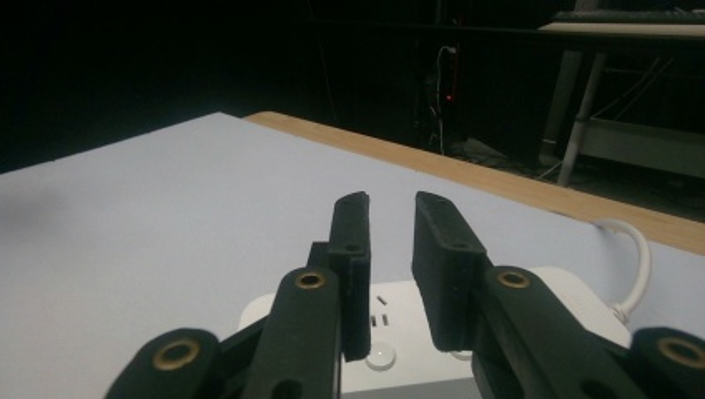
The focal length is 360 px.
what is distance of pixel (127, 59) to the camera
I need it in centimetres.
roughly 67.0 cm

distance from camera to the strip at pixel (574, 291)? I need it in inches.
roughly 8.3 in

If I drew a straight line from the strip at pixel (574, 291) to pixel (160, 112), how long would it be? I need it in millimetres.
roughly 803 mm

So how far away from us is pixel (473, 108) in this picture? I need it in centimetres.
roughly 207.7 cm

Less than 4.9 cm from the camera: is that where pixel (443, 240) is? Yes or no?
no

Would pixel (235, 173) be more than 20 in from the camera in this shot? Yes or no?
no

